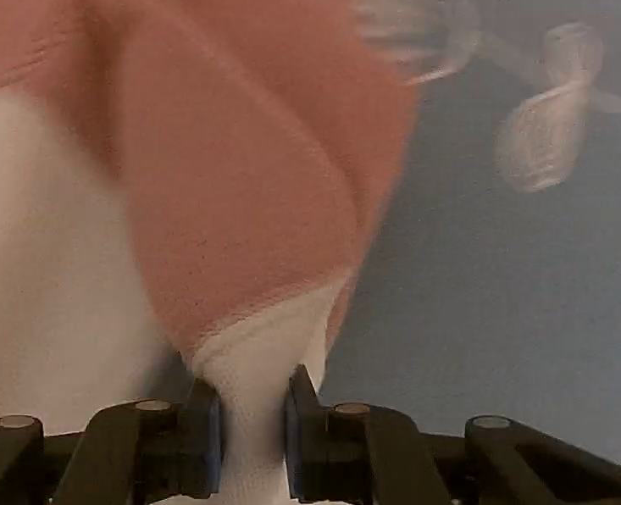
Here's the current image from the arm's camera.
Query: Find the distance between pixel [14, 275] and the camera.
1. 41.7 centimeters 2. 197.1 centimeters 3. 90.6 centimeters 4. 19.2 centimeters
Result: 4
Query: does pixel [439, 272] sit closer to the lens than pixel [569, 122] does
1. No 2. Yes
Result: 2
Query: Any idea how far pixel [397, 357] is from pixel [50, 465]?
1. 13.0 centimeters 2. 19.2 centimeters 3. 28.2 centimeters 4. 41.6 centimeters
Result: 2
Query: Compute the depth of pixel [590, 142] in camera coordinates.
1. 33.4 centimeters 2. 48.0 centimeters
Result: 1
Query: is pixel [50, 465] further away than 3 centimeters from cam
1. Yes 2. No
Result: 1
